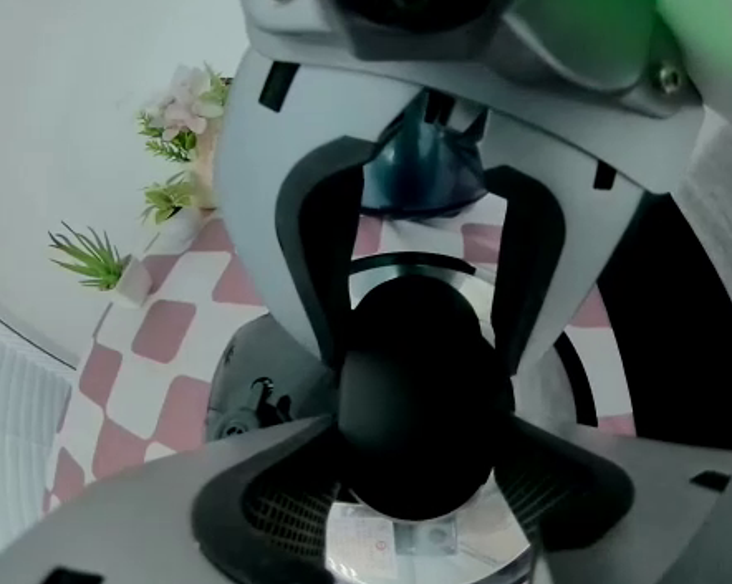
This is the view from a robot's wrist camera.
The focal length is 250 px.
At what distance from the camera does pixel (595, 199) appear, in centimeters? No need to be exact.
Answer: 5 centimeters
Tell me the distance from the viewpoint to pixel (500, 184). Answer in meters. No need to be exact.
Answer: 0.06 meters
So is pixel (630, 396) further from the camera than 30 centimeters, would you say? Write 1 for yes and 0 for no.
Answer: 0
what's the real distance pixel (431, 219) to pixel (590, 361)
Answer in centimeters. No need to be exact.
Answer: 21 centimeters
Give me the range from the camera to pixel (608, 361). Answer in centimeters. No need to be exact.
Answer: 14 centimeters
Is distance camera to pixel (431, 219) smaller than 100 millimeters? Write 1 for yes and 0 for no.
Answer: 0
